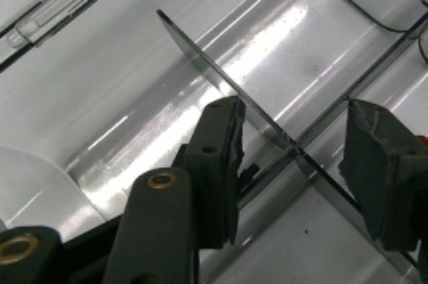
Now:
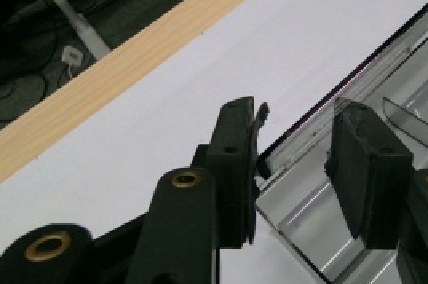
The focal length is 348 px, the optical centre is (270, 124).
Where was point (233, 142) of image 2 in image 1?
on the gripper
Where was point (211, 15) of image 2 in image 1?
out of view
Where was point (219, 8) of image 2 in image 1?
out of view
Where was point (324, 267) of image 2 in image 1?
hidden
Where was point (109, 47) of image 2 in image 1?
out of view
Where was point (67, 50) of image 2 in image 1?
out of view
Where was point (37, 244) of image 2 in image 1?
on the gripper
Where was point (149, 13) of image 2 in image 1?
out of view
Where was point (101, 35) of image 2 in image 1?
out of view
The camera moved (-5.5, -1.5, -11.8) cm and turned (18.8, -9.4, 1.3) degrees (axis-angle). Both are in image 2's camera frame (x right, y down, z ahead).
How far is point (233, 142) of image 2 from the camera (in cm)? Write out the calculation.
Match in image 1: it moves with the camera, so can't triangulate
Depth by eye ~ 8.5 cm
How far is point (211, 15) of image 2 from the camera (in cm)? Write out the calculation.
Match in image 1: out of view, so can't triangulate
Depth by eye ~ 42.1 cm
